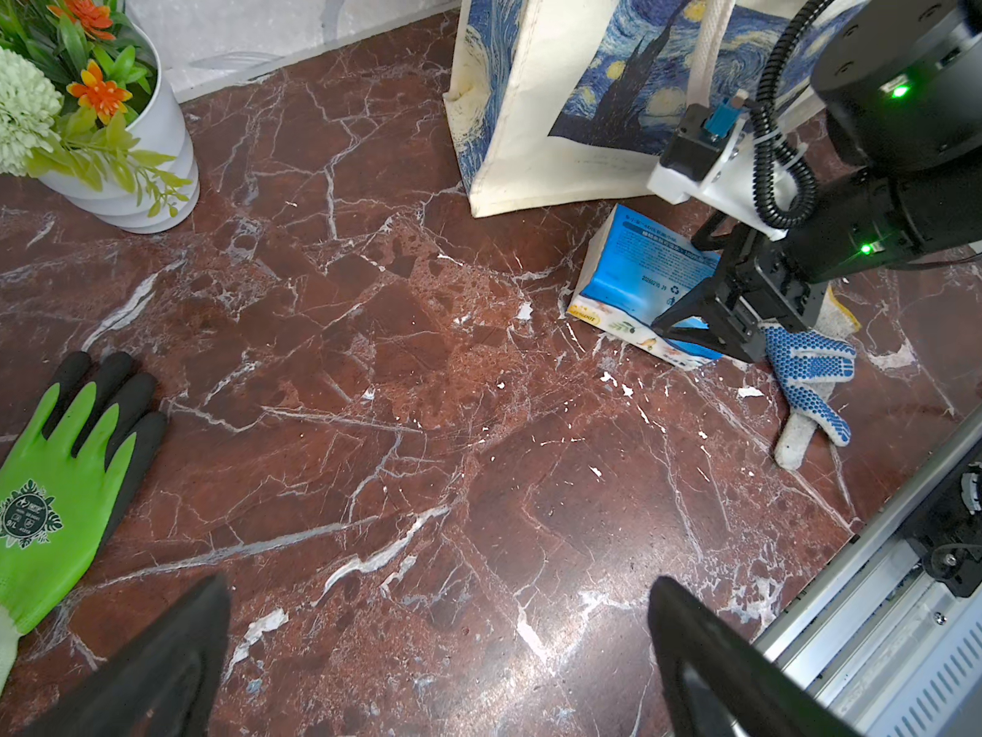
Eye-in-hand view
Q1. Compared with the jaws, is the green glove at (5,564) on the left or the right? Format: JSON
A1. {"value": "left"}

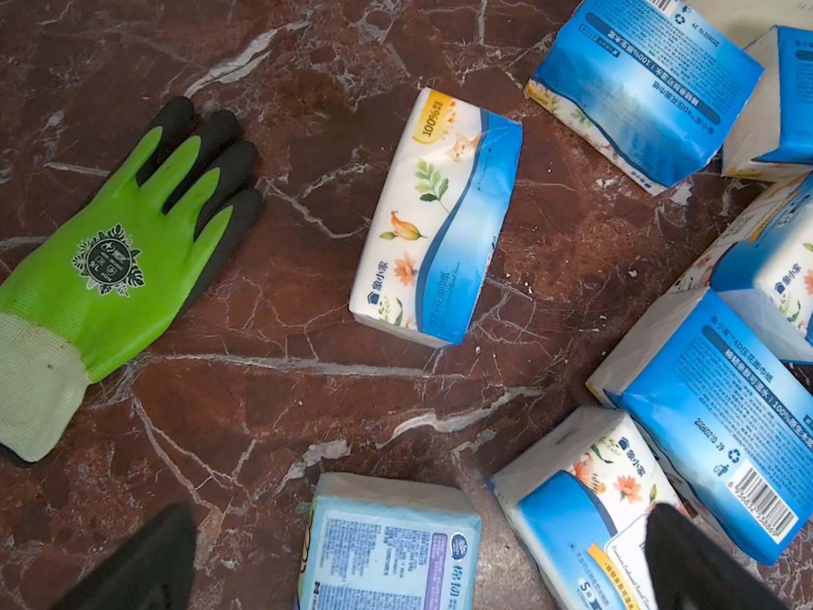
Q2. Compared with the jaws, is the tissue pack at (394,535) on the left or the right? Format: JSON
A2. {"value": "left"}

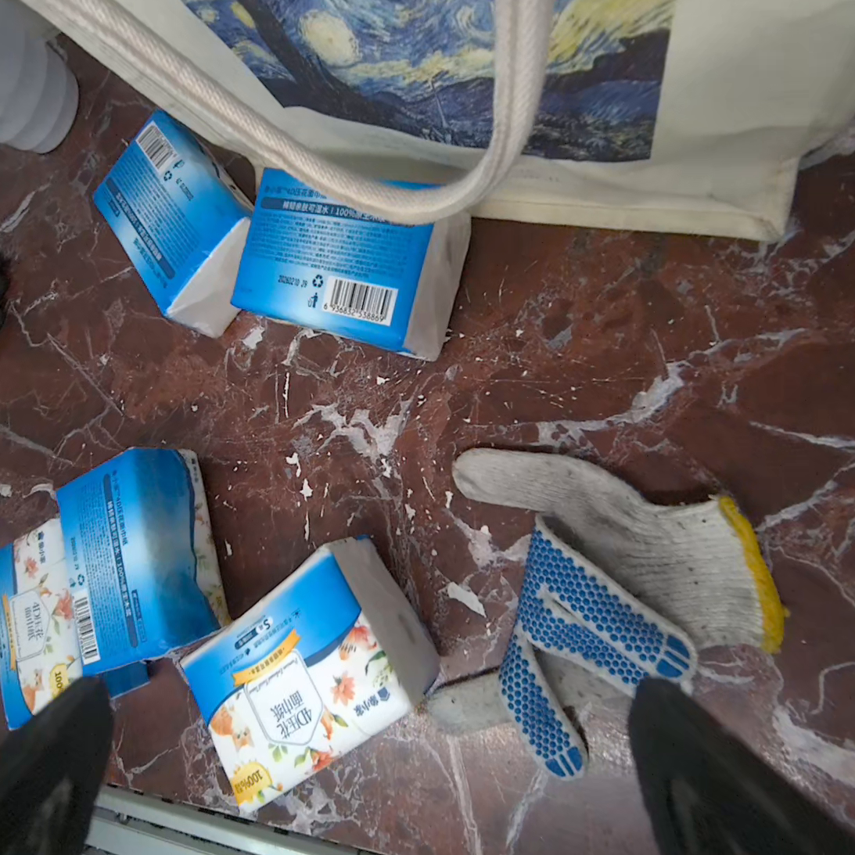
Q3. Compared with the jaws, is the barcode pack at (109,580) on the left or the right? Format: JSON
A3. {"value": "left"}

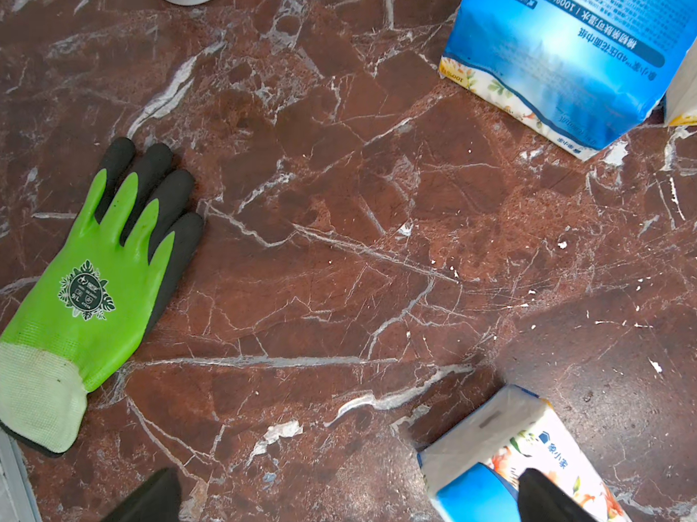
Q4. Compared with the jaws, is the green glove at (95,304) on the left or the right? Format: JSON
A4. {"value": "left"}

